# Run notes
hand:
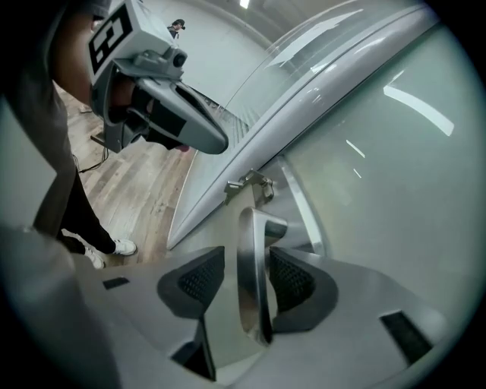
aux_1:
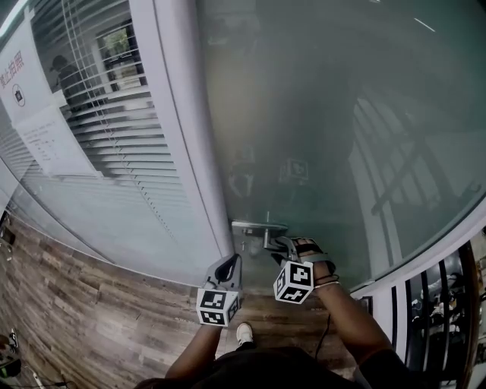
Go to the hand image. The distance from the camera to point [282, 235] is 139 millimeters.
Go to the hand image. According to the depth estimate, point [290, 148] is 188 millimeters from the camera.
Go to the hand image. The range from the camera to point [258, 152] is 200 millimeters.
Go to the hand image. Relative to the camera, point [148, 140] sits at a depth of 118 millimeters.
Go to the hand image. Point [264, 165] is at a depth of 216 millimeters.
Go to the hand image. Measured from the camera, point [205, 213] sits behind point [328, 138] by 217 millimeters.
